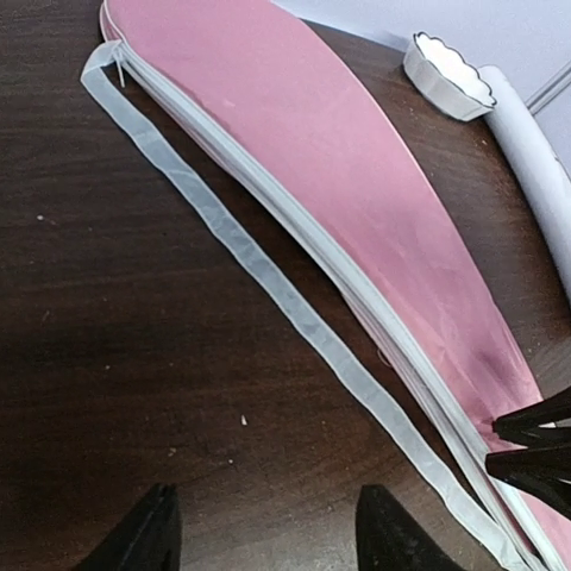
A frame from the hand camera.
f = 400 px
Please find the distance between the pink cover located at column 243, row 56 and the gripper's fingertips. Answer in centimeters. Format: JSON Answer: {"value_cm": 31.1}
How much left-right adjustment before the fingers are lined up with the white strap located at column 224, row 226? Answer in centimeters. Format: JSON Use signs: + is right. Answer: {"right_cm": -2.7}
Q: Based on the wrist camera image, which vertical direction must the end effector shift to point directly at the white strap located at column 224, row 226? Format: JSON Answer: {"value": "up"}
